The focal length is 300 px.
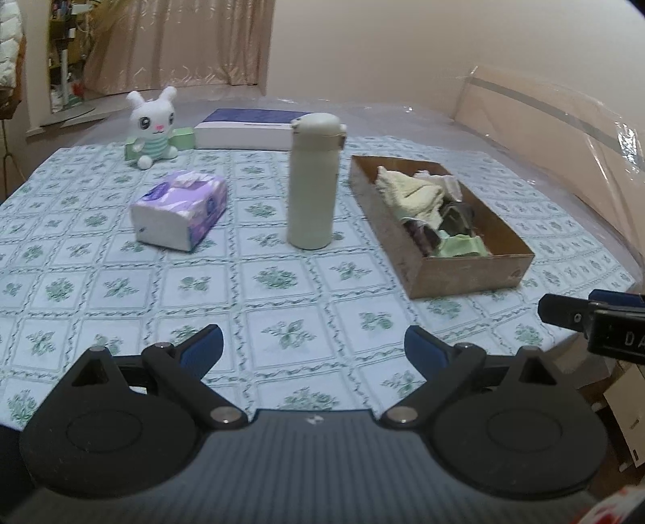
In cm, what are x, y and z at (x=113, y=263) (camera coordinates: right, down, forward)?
(-27.8, 1.1, 34.9)

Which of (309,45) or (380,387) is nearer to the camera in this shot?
(380,387)

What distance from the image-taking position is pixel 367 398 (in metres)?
0.25

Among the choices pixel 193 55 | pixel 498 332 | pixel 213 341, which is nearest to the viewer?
pixel 213 341

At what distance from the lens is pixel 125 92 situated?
5.560 feet

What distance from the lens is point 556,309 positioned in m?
0.14

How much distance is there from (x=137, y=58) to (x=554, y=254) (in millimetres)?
2560

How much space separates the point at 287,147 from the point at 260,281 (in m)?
0.49

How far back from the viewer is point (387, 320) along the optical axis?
335mm

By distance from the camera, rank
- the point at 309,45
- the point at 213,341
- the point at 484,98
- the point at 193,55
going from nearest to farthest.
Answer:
the point at 213,341 < the point at 309,45 < the point at 484,98 < the point at 193,55

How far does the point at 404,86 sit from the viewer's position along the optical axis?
59.89 inches

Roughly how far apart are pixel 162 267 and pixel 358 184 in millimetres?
369

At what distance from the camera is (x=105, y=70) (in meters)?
1.51

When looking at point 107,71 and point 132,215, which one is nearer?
point 132,215

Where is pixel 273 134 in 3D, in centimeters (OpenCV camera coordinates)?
(-10.4, -30.9, 71.6)

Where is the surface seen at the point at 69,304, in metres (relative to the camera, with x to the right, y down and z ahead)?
(-0.306, 0.061, 0.280)

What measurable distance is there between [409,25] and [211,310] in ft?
5.91

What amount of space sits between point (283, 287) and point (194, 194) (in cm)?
18.3

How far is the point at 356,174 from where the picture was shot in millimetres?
552

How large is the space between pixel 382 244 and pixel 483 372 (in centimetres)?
37.7

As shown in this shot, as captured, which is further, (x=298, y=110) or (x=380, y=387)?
(x=298, y=110)

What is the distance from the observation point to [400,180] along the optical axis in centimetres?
49.6

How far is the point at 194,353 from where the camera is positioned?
4.13 inches
